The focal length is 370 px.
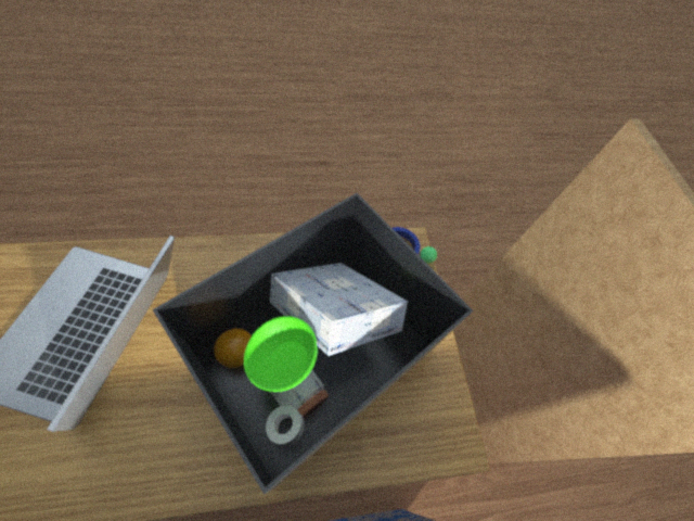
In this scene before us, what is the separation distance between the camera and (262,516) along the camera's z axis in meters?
1.308

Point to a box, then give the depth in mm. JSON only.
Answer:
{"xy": [337, 305], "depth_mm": 602}

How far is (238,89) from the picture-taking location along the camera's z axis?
7.931ft

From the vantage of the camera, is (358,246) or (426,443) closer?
(426,443)

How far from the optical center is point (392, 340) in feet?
2.605

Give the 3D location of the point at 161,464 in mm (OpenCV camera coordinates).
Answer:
(-322, 352, 642)

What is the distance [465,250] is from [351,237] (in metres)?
1.317

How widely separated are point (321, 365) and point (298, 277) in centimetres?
19.5

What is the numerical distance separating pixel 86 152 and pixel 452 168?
2086 mm

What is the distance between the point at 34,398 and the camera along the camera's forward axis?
660 mm

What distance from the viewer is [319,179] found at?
83.03 inches

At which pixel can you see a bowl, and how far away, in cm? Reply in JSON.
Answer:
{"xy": [280, 354], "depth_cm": 61.8}

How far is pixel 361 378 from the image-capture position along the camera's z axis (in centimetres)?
74.8

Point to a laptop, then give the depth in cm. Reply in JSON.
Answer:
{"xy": [75, 333], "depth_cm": 72.2}

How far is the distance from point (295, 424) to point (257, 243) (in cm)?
43.4

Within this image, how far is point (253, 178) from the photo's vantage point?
206.2 centimetres

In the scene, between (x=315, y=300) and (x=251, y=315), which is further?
(x=251, y=315)

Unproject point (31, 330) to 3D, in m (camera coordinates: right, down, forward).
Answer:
(-0.609, 0.135, 0.717)

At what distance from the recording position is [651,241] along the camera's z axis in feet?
2.286

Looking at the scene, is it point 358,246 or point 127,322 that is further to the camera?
point 358,246
